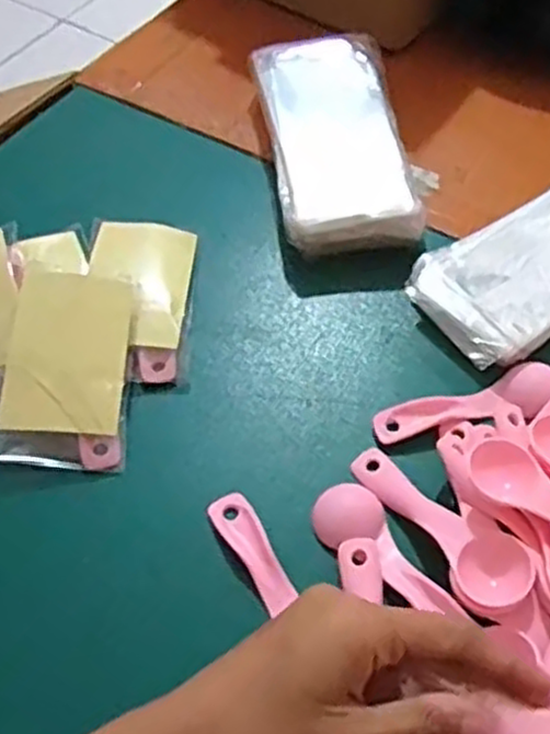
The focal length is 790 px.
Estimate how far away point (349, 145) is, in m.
0.525
